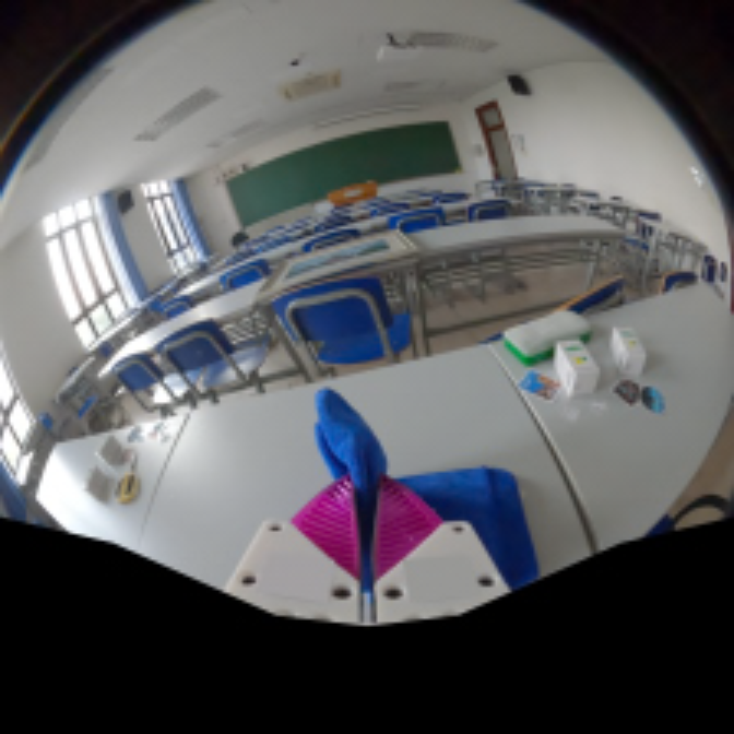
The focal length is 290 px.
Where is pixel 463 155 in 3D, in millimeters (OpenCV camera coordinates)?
(2351, -5141, 5283)

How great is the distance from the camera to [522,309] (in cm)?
190.2

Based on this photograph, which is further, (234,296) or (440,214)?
(440,214)

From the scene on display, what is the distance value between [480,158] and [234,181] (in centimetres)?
600.9

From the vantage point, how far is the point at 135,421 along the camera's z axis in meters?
2.178

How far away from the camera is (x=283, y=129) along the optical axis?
452.6 centimetres

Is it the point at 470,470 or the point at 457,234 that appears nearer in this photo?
the point at 470,470

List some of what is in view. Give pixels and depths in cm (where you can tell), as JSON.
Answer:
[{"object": "blue towel", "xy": [460, 509], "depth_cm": 24.1}, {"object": "narrow strip", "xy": [345, 430]}, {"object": "green-and-white box", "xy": [545, 335], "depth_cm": 38.7}, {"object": "green chalkboard", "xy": [342, 165], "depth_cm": 538.7}, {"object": "white table", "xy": [247, 460], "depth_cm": 38.9}]

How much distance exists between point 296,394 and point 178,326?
1122 millimetres

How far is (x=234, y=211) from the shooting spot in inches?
226.15

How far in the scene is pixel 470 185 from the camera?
18.894 feet

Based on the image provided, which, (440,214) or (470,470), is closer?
(470,470)

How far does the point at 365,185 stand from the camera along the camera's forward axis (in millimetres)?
4796

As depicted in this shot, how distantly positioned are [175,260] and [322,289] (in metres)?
6.300

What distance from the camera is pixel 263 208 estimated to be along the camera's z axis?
19.018 ft

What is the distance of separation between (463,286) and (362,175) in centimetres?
493.9

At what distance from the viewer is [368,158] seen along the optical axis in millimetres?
5329

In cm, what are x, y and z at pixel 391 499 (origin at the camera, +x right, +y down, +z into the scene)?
(1.1, 6.1, 12.0)
